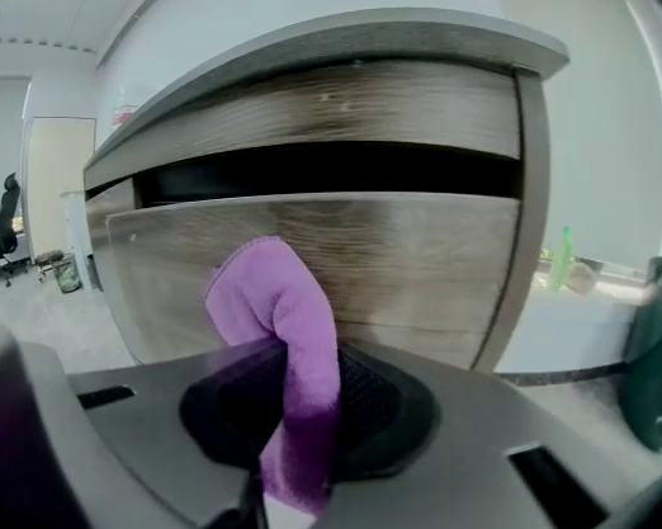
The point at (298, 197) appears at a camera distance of 95 mm.
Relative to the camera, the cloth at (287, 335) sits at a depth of 95 mm.
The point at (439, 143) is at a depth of 78 mm.
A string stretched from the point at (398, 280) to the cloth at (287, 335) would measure 64 mm.
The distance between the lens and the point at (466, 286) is 95 mm.
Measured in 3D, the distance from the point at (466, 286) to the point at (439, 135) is 79 mm.
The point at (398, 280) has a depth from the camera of 100 mm.
